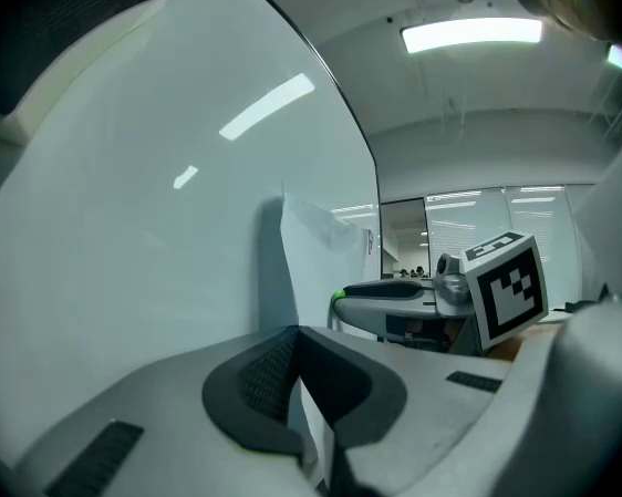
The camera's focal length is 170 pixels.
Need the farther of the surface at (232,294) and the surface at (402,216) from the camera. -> surface at (402,216)
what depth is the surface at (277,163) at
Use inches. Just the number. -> 5
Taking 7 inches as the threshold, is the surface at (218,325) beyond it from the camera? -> no
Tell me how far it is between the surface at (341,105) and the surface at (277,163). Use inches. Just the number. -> 12
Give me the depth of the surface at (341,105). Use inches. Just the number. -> 11
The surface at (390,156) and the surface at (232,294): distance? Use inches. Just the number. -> 118
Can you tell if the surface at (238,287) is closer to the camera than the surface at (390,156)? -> yes
